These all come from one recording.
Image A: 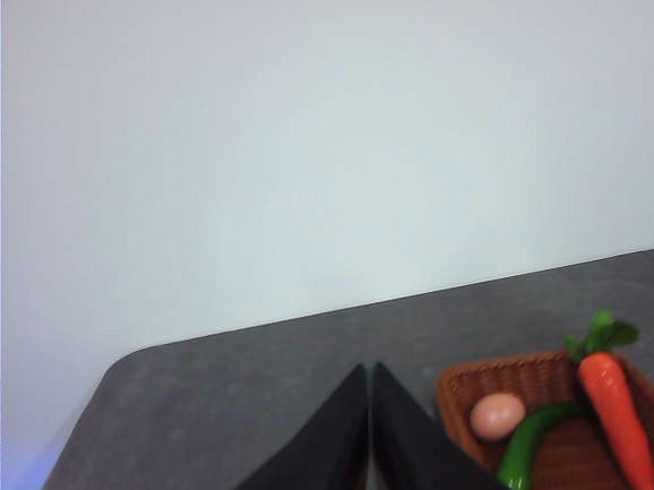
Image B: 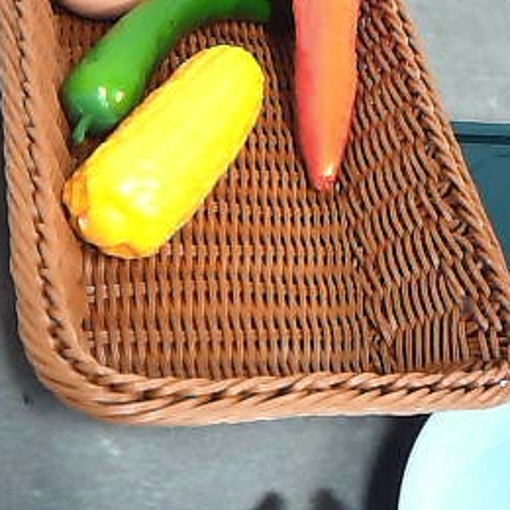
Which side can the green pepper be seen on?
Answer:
Left
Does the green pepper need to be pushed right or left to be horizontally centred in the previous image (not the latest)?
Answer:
Left
